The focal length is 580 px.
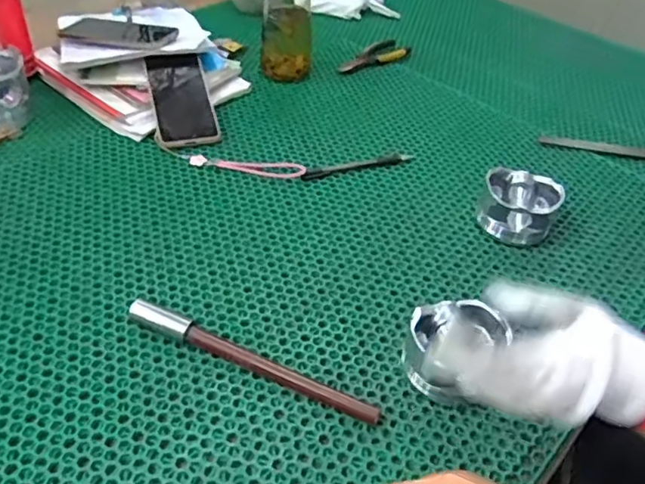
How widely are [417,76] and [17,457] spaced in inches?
30.25

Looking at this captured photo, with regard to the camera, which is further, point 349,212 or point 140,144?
point 140,144

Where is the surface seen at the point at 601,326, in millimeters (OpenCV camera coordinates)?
(180, 54, 373)

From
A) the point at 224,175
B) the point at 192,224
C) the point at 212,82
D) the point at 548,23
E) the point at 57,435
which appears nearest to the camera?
the point at 57,435

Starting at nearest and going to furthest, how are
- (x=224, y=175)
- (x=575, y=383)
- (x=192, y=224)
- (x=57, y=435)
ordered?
(x=575, y=383), (x=57, y=435), (x=192, y=224), (x=224, y=175)

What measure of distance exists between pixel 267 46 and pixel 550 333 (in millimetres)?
670

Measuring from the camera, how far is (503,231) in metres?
0.639

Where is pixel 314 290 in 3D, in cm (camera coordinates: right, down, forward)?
(-0.8, 4.9, 58.4)

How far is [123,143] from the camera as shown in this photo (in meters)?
0.748

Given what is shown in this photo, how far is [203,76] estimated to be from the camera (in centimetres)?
79.9

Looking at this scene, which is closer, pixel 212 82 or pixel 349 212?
pixel 349 212

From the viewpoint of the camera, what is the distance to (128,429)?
0.465 metres

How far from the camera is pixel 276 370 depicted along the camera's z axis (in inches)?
19.60

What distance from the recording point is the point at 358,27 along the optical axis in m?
1.065

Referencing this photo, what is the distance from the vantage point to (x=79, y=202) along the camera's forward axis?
0.663 meters

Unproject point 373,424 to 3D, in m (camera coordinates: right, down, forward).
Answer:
(0.042, 0.151, 0.476)

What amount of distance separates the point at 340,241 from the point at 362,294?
3.12 inches

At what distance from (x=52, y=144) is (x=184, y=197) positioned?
206 millimetres

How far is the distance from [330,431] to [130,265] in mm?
271

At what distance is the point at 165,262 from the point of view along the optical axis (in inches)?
23.57

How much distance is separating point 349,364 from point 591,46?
81.4 cm

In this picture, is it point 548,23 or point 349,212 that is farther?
point 548,23

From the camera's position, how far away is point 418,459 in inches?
18.17
